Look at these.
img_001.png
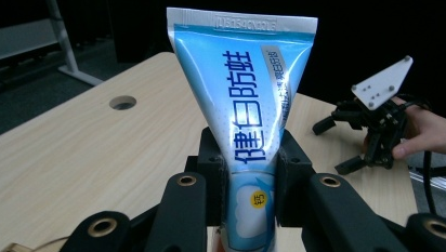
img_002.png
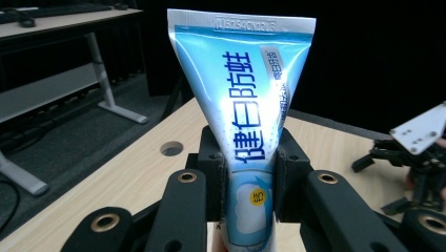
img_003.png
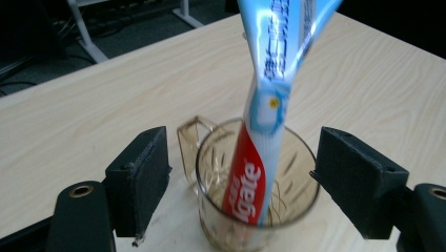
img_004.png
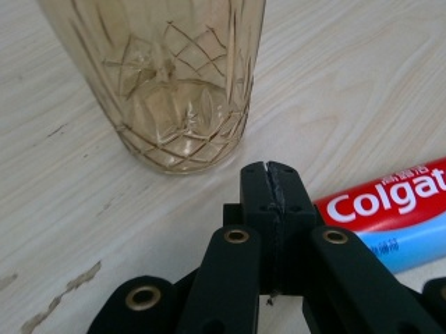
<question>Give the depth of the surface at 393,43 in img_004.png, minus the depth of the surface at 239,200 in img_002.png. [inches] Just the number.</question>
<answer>5.1</answer>
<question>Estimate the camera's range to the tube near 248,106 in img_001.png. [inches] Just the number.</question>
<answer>3.4</answer>
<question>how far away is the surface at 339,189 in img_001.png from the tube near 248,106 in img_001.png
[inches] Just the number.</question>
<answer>1.6</answer>
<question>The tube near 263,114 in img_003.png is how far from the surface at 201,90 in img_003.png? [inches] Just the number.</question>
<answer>8.5</answer>
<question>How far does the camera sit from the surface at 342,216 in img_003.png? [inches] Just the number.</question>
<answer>9.0</answer>
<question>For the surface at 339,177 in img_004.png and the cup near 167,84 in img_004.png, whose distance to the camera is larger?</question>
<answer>surface at 339,177 in img_004.png</answer>
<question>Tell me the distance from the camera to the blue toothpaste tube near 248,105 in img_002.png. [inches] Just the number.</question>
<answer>3.4</answer>
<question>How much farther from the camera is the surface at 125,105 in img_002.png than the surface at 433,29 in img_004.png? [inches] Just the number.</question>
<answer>67.8</answer>
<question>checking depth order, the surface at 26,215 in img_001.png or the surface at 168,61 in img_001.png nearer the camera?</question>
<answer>surface at 26,215 in img_001.png</answer>
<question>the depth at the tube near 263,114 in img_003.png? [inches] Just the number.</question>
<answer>5.0</answer>
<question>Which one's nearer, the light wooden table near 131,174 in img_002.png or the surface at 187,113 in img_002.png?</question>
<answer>light wooden table near 131,174 in img_002.png</answer>
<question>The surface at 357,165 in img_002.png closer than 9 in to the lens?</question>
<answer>no</answer>
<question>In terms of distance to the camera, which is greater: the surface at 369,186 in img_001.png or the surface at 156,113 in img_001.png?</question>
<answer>surface at 156,113 in img_001.png</answer>
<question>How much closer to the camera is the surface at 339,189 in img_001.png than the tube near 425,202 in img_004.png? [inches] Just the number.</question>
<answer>2.1</answer>
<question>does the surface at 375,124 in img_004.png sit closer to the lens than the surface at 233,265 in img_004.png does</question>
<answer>no</answer>
